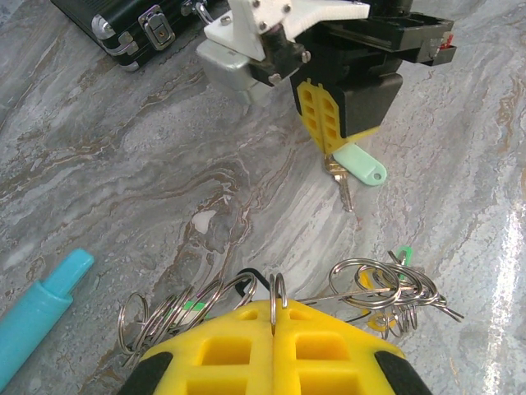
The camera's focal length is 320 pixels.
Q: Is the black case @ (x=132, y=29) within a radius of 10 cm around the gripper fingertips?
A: No.
